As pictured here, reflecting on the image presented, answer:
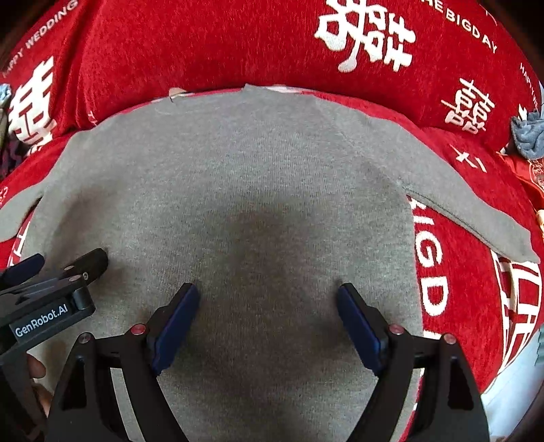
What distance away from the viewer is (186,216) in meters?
0.136

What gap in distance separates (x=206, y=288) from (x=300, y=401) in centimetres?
8.2

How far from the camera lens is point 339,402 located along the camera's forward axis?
0.079 meters

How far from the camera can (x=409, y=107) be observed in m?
0.298

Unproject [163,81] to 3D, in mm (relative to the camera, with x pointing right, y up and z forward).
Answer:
(-189, 274, 273)

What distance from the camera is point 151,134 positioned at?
20.5cm

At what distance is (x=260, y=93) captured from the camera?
25.5cm

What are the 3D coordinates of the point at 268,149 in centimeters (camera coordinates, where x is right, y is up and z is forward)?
(0.2, 7.2, 17.4)

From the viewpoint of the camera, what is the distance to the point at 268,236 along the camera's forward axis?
0.127 metres

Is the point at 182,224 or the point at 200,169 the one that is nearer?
the point at 182,224

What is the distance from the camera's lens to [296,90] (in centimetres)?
29.5

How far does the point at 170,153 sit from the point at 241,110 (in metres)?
0.107

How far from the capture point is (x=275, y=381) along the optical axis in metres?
0.087

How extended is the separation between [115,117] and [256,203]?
331 millimetres

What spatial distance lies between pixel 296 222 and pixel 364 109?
0.277 metres

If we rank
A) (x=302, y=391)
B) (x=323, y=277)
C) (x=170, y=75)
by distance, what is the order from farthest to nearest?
(x=170, y=75) > (x=323, y=277) > (x=302, y=391)

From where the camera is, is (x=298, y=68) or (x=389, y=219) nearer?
(x=389, y=219)

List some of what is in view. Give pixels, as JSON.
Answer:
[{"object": "sleeve", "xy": [476, 214]}, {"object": "red cover", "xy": [204, 44]}]
